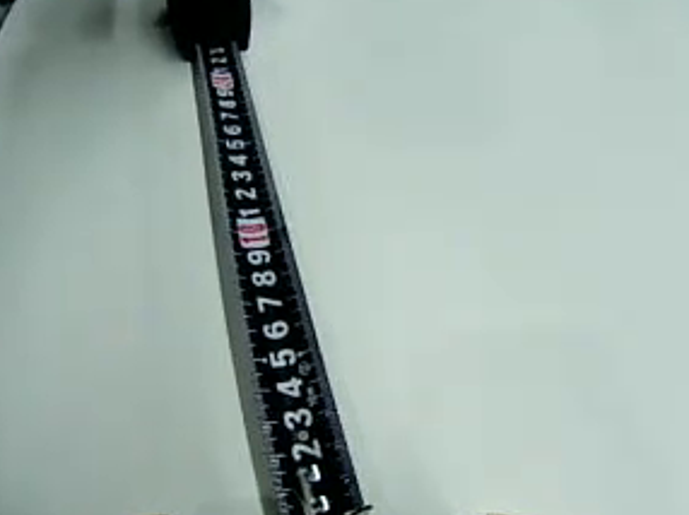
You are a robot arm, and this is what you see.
* **dist the point at <403, 18> to the point at <102, 480> (metres):** 0.296
* **the point at <138, 131> distance to camera (metres):** 0.230
* **more distant of the point at <403, 18> / the point at <639, 480>:** point at <403, 18>
* **real distance the point at <39, 186> to the point at <172, 410> (metres):** 0.133
* **distance camera to the point at <102, 480> (metres):** 0.140
* **the point at <172, 410> depth from viewpoint (metres):** 0.156
